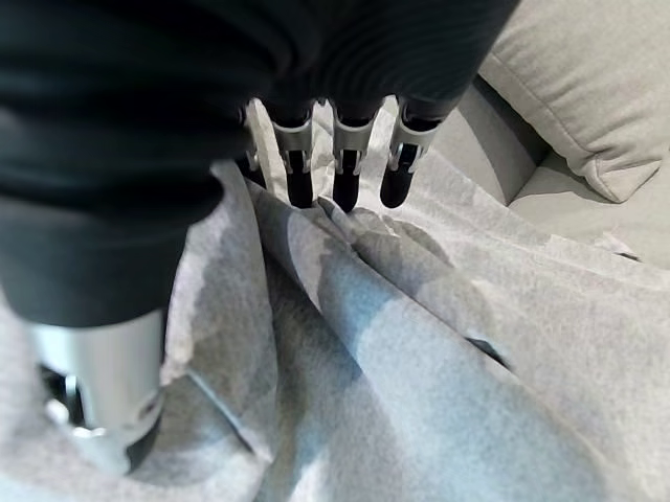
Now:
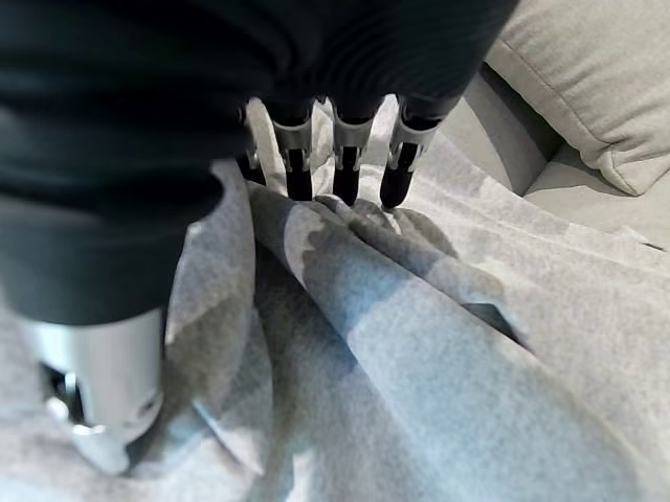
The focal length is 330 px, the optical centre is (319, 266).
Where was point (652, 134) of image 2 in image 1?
[634, 144]
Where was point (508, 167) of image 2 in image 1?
[498, 173]
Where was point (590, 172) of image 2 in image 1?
[577, 178]
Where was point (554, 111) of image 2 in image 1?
[541, 120]
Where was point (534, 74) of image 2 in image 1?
[522, 86]
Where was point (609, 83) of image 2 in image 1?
[593, 95]
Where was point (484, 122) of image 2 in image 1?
[475, 130]
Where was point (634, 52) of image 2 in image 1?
[618, 66]
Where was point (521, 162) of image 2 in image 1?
[511, 167]
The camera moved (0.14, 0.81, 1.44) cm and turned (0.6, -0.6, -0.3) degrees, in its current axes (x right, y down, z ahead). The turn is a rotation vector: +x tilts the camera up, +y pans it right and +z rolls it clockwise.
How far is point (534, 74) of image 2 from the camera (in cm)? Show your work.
Same point in image 1: (522, 86)
Lens distortion: small
Corrected for the turn = (522, 86) rotated by (-0.6, 0.6, 0.3) degrees = (527, 90)
Disparity in y = 90 - 74 = 16 px
Pixels from centre = 90 - 266 = -176 px
Depth = (focal length * move down - pixels from centre * move ahead) / disparity = (330 * 0.81 - (-176) * 1.44) / 16 = (267.3 - (-253.44)) / 16 = 520.74 / 16 = 32.5 cm
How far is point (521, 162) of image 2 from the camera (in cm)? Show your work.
Same point in image 1: (511, 167)
Lens distortion: small
Corrected for the turn = (511, 167) rotated by (-0.6, 0.6, 0.3) degrees = (516, 171)
Disparity in y = 171 - 162 = 9 px, too small to triangulate
Estimated depth ≈ 43.4 cm
